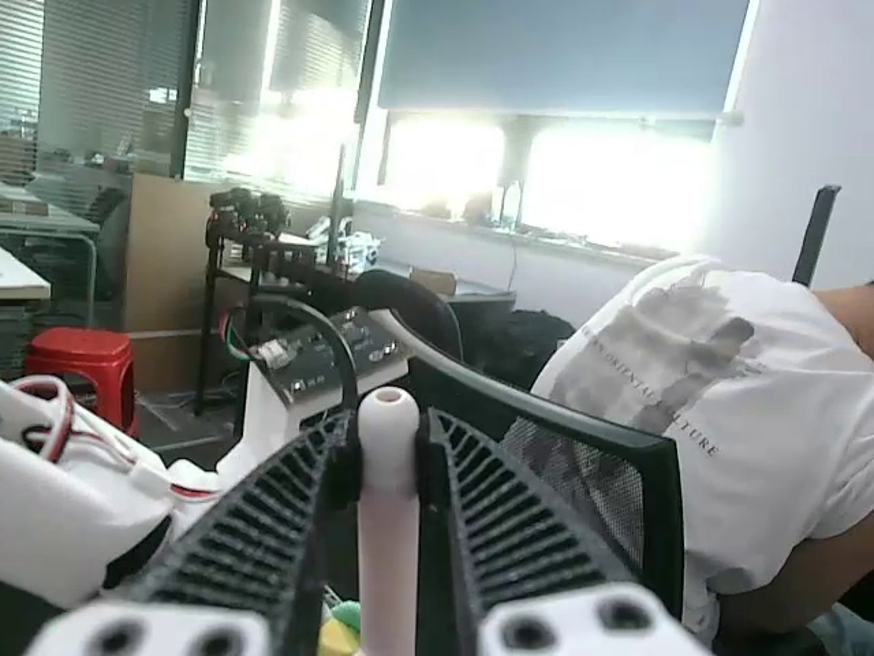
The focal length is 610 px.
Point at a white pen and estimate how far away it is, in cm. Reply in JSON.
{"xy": [385, 466], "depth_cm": 12.7}
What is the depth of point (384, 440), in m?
0.125
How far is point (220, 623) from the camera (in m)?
0.073
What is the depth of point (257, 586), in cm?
8.1
